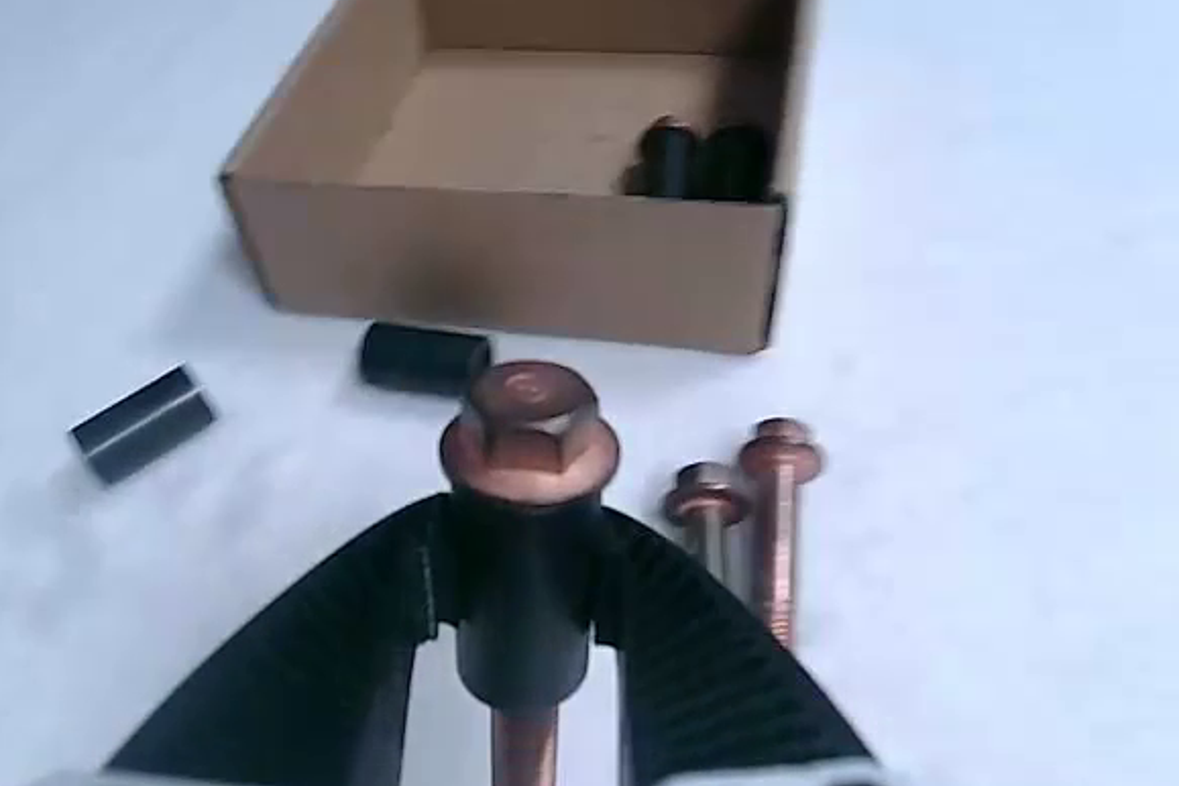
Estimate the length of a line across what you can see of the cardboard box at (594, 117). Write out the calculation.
Actual size ≈ 15.3 cm
Opposite edges: (277, 88), (797, 136)
Size in pixels = sqrt((797 - 277)^2 + (136 - 88)^2) = 522 px
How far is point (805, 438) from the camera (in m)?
0.218
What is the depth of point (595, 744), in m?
0.191
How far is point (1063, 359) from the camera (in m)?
0.247
